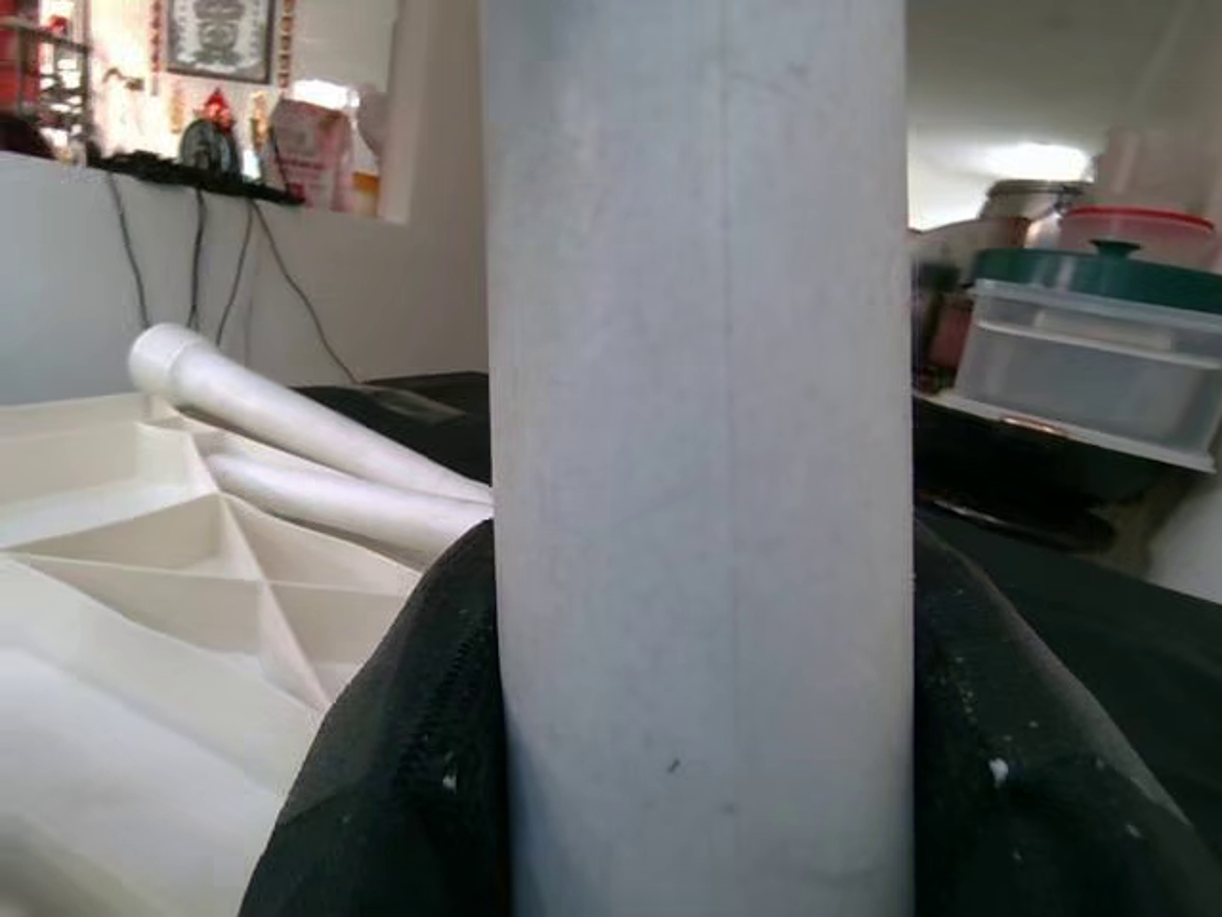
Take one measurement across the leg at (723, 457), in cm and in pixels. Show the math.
True size ~ 3.6 cm
Edge pixels: (495, 461), (909, 455)
Size in the image = sqrt((909 - 495)**2 + (461 - 455)**2) = 414 px
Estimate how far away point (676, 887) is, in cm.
6.1
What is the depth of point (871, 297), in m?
0.063
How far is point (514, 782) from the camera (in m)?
0.068
